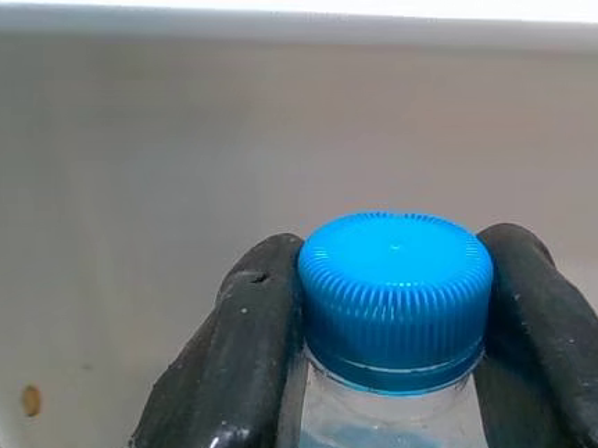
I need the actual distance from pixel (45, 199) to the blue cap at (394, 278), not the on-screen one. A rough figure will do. Approximately 18 centimetres
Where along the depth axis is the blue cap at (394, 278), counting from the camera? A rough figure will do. Approximately 8 centimetres
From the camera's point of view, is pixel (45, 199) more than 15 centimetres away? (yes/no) Yes
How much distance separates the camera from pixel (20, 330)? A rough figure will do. Approximately 22 centimetres
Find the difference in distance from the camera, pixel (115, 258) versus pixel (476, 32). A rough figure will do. Approximately 13 centimetres
